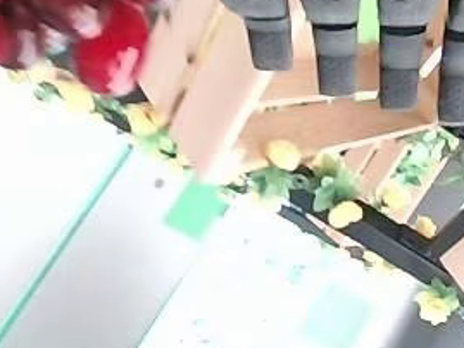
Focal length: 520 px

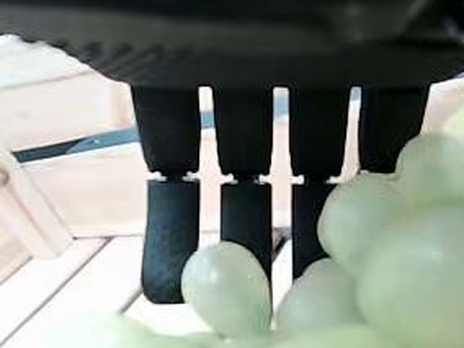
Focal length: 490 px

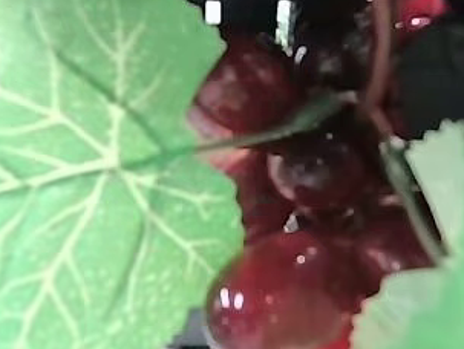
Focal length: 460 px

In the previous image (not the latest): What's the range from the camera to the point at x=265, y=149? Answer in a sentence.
Its depth is about 12.8 cm.
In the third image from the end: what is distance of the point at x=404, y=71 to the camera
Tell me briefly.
Approximately 15.2 cm.
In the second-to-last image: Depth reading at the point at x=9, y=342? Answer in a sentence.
It's roughly 30.5 cm from the lens.
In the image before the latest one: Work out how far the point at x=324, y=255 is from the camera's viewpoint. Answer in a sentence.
Its depth is about 11.1 cm.
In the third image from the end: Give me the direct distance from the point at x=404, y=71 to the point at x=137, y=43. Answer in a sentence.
That's roughly 8.9 cm.
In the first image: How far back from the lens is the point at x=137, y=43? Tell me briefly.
About 18.4 cm.
